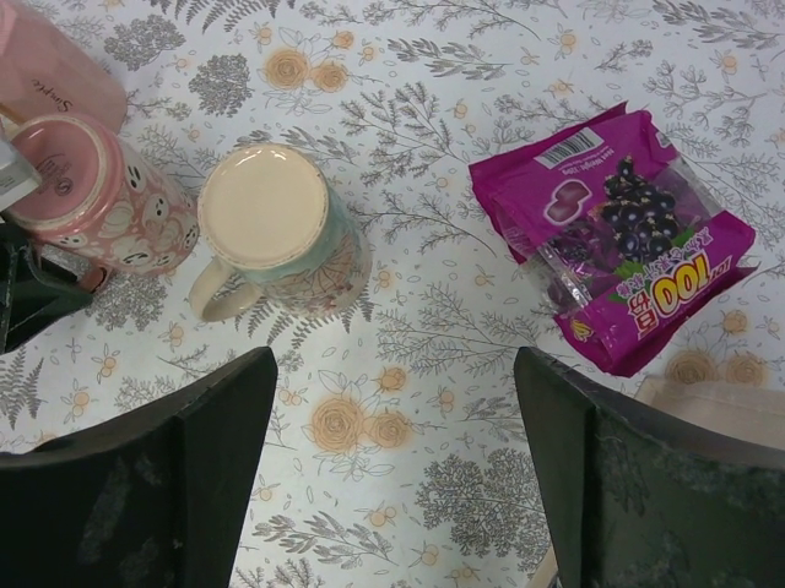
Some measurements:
Give the coordinates of the pink mug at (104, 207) relative to where the fingertips meet when the gripper is closed, in cm, camera axes x right, y down, z forward.

(-18.0, -7.6, 14.6)

